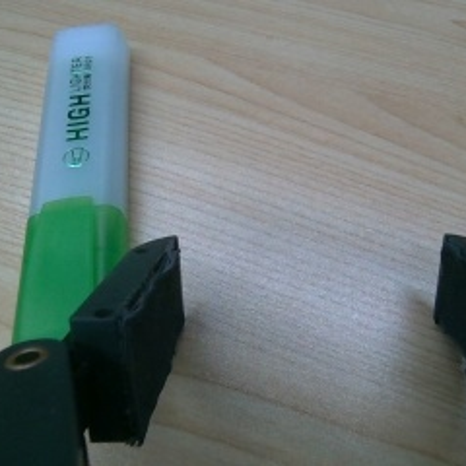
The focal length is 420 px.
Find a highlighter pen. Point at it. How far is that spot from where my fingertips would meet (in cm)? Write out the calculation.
Where the fingertips would meet: at (306, 257), depth ~ 11.2 cm
Highlighter pen: at (78, 224), depth ~ 10.6 cm
Ahead = object depth - fingertip depth = 10.6 - 11.2 = -0.6 cm
Right of the fingertips ~ -5.8 cm
Down from the fingertips ~ -0.9 cm
Distance = sqrt(ahead**2 + right**2 + down**2) = sqrt((-0.6)**2 + (-5.8)**2 + (-0.9)**2) = 5.9 cm
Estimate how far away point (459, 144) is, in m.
0.14
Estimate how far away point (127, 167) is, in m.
0.13
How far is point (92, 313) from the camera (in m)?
0.06
